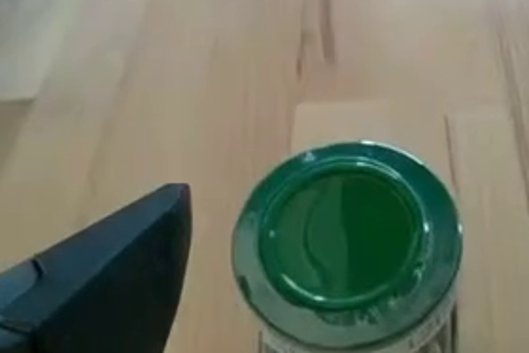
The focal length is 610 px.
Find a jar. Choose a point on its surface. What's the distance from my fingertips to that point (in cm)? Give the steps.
Where the fingertips would meet: at (360, 213), depth ≈ 11.0 cm
Jar: at (346, 244), depth ≈ 11.5 cm
Forward = object depth − fingertip depth = 11.5 − 11.0 = 0.5 cm
Right of the fingertips ≈ -0.2 cm
Down from the fingertips ≈ 0.7 cm
Straight-line distance = √(forward² + right² + down²) = √(0.5² + (-0.2)² + 0.7²) = 0.9 cm
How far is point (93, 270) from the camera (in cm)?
7.1
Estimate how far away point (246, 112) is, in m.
0.288
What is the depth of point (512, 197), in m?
0.234
